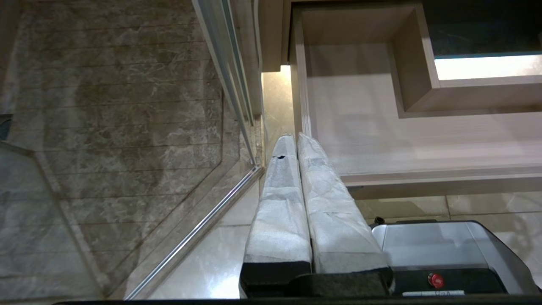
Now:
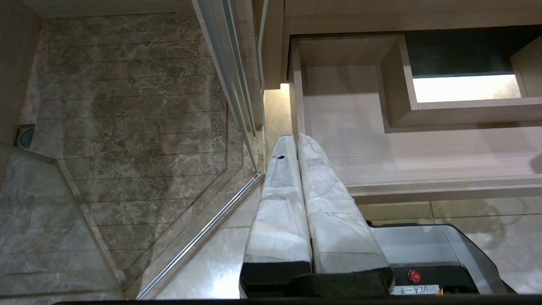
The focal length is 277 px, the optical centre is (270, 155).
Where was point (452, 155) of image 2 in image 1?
[476, 142]
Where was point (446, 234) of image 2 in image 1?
[470, 232]
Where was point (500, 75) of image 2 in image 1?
[526, 55]
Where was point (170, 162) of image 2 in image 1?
[160, 155]
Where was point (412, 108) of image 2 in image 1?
[433, 86]
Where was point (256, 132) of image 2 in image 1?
[254, 121]
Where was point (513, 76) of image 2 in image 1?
[540, 56]
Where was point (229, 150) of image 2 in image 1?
[225, 141]
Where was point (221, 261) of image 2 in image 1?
[215, 263]
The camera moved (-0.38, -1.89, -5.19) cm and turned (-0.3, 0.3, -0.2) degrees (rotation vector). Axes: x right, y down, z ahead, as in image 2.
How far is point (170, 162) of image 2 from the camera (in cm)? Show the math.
Same point in image 1: (160, 155)
Lens distortion: small
Corrected for the turn = (160, 155) rotated by (0.3, -0.3, 0.2) degrees = (158, 153)
Parallax in x = 158 - 170 = -12 px
Pixels from centre = 158 - 270 = -112 px
Depth = (focal length * move right - pixels from centre * move ahead) / parallax = (277 * (-0.38) - (-112) * (-5.19)) / (-12) = (-105.26 - 581.28) / (-12) = -686.54 / (-12) = 57.2 cm
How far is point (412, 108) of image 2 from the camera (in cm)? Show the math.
Same point in image 1: (433, 86)
Lens distortion: small
Corrected for the turn = (433, 86) rotated by (0.3, -0.3, 0.2) degrees = (432, 85)
Parallax in y = 85 - 108 = -23 px
Pixels from centre = 85 - 155 = -70 px
Depth = (focal length * move down - pixels from centre * move ahead) / parallax = (277 * (-1.89) - (-70) * (-5.19)) / (-23) = (-523.53 - 363.3) / (-23) = -886.83 / (-23) = 38.6 cm
